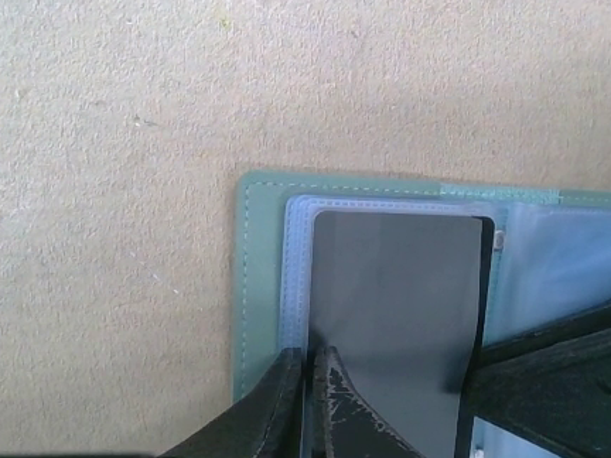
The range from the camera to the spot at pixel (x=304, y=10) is 15.1cm.
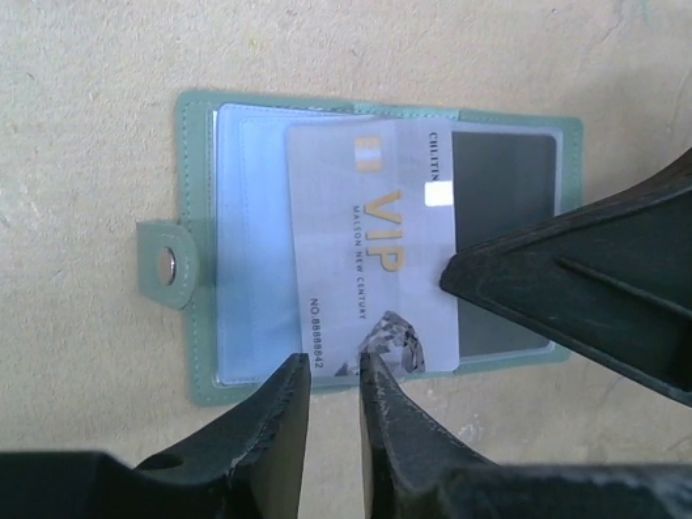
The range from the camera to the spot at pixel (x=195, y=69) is 16.6cm.
